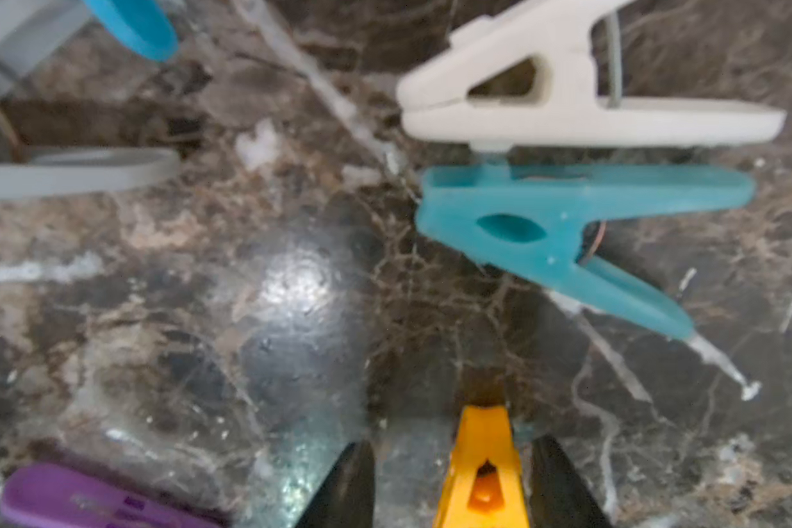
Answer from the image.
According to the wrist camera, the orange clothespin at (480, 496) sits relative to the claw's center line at 0.2 inches down.
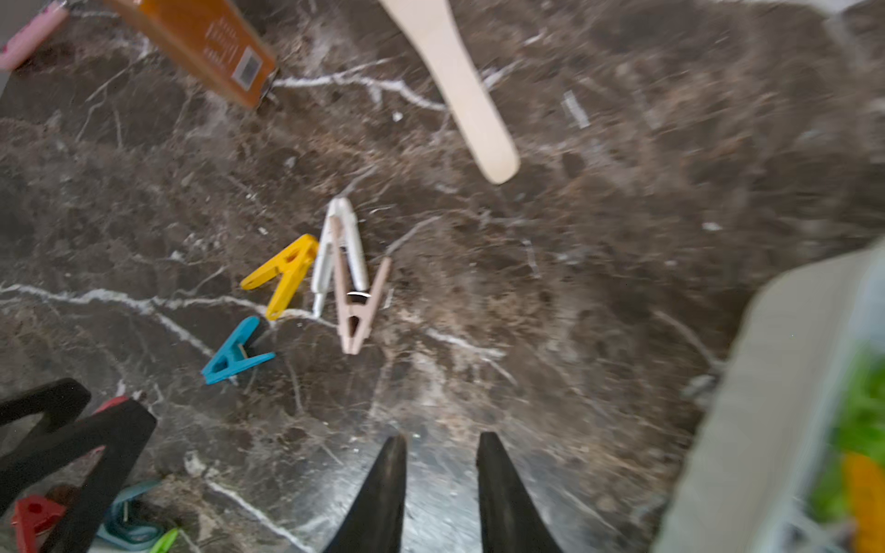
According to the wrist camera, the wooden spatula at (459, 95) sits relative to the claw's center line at 3.8 inches up.
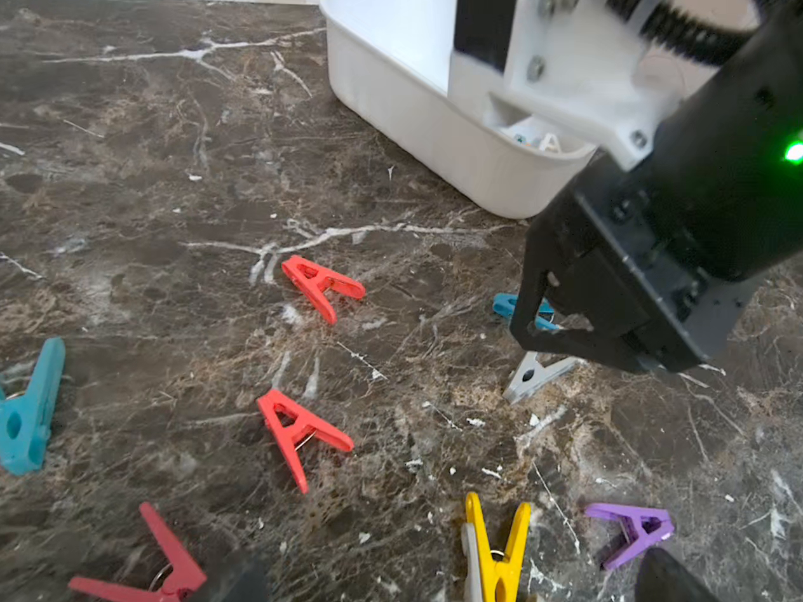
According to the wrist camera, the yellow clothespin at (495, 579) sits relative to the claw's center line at 3.3 inches down.
